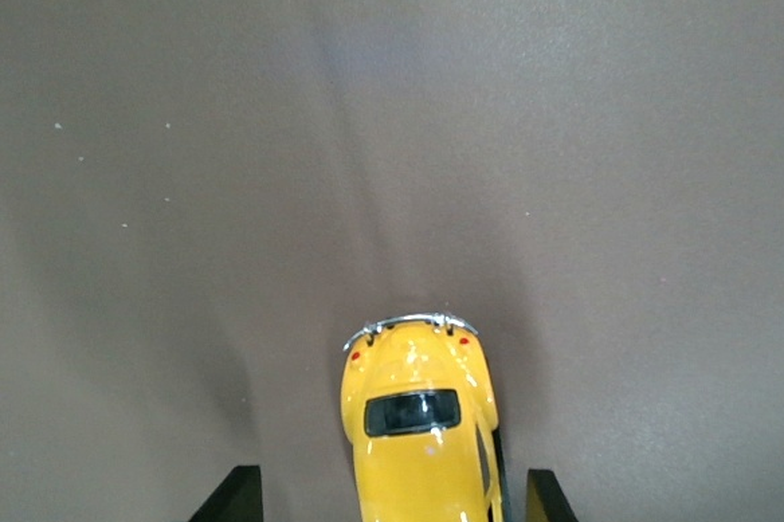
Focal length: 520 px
Q: In its own camera frame, must the tool tip rise or drop to point straight at the yellow beetle car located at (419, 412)?
(A) down
(B) up
A: (B) up
Q: How far to the left or right of where the gripper is pointing is the yellow beetle car?
A: Right 0.7 centimetres
